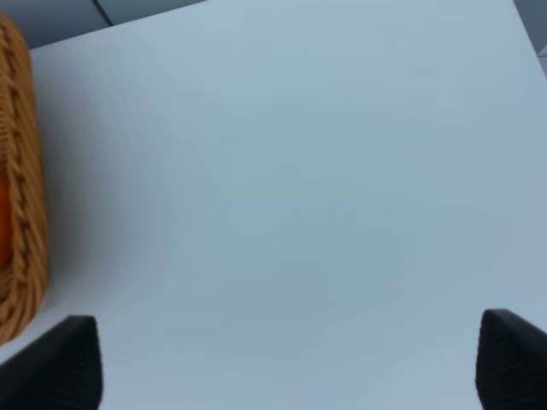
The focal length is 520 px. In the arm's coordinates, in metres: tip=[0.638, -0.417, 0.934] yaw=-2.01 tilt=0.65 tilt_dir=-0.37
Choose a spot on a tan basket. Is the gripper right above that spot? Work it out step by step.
Tan basket: pixel (22, 197)
Going straight down, the gripper lands at: (285, 336)
Offset right in the image ≈ -0.142 m
Offset up in the image ≈ 0.074 m
Image right, in the arm's axes = (cos(yaw), sin(yaw)) = (cos(-2.01), sin(-2.01)) = (-0.425, -0.905)
Image up, in the arm's axes = (-sin(yaw), cos(yaw)) = (0.905, -0.425)
Move = offset right * image right + offset up * image up = -0.142 * (-0.425, -0.905) + 0.074 * (0.905, -0.425) = (0.127, 0.097) m
New position = tip + move = (0.638, -0.417) + (0.127, 0.097) = (0.765, -0.320) m
Distance to move = sqrt(0.127^2 + 0.097^2) = 0.160 m
Lined up (within 0.02 m)? 0.160 >= 0.02, so no
